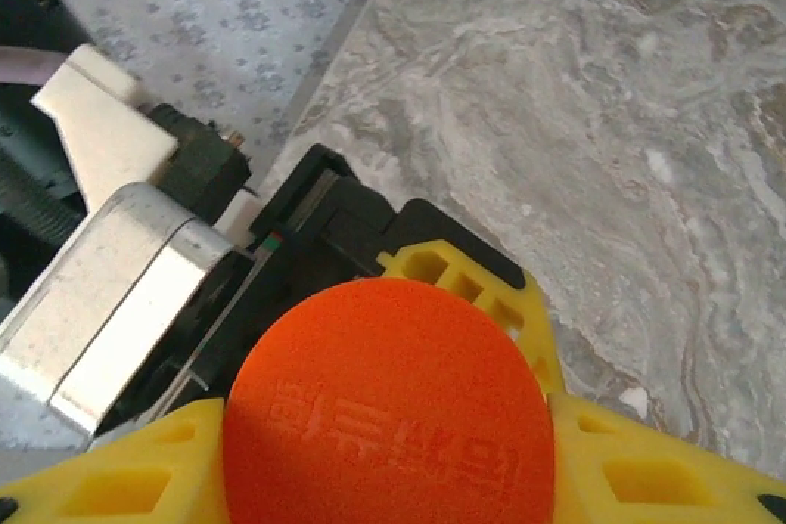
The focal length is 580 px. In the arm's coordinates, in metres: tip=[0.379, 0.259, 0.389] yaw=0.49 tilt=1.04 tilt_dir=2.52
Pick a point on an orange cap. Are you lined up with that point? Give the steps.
Orange cap: pixel (387, 437)
Spot straight below the gripper: (384, 435)
Offset right in the picture ≈ 0.009 m
Offset up in the picture ≈ -0.002 m
Picture right, in the arm's axes = (cos(yaw), sin(yaw)) = (cos(0.49), sin(0.49)) = (0.882, 0.471)
Picture up, in the arm's axes = (-sin(yaw), cos(yaw)) = (-0.471, 0.882)
Move = offset right × picture right + offset up × picture up = 0.009 × (0.882, 0.471) + (-0.002) × (-0.471, 0.882) = (0.009, 0.002) m
New position = tip + move = (0.379, 0.259) + (0.009, 0.002) = (0.388, 0.261) m
Distance to move = √(0.009² + 0.002²) = 0.009 m
Lined up (within 0.02 m)? 0.009 < 0.02, so yes
